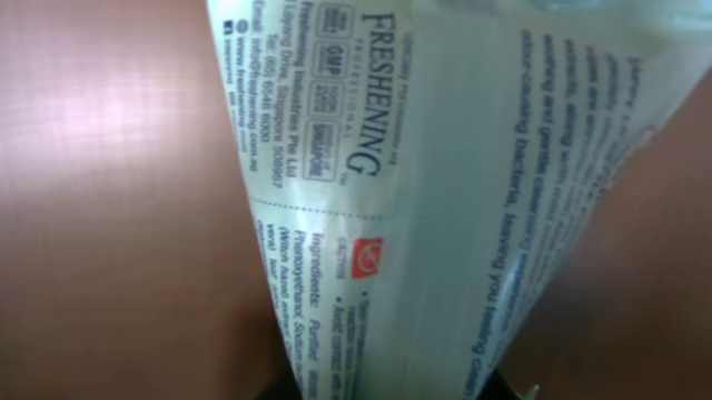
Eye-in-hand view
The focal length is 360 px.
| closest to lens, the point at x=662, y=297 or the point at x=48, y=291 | point at x=48, y=291 |
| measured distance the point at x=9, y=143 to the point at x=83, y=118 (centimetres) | 1.6 |
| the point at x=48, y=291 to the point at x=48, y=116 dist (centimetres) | 4.1 |
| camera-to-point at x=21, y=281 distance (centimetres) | 8.3 |
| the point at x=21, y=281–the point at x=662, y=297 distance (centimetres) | 18.5 |
